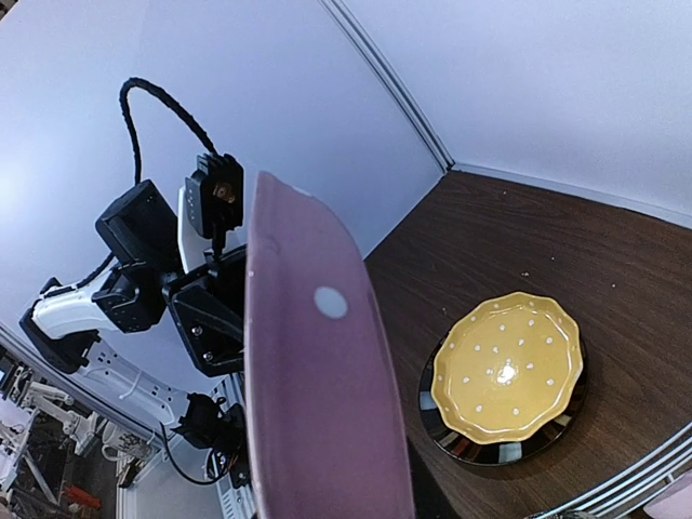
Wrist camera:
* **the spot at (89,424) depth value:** 1113mm
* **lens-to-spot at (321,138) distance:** 749mm
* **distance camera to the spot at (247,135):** 682mm
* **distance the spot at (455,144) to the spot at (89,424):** 1634mm
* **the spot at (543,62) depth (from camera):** 421mm
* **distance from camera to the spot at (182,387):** 780mm
